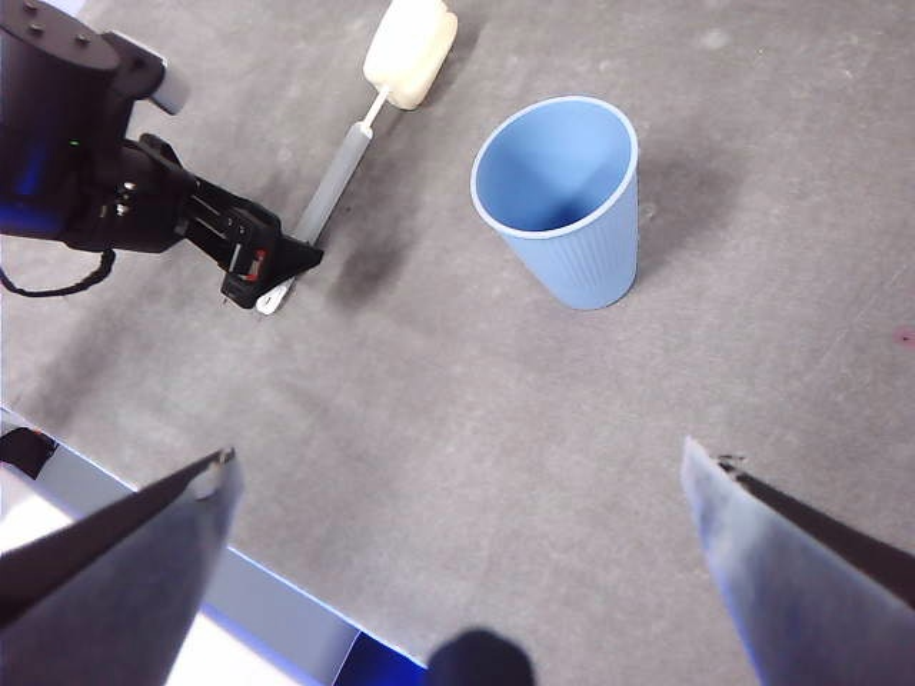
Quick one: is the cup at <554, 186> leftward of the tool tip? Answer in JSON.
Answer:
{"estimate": false}
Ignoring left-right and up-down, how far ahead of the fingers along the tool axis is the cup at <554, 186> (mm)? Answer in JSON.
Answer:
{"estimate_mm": 269}
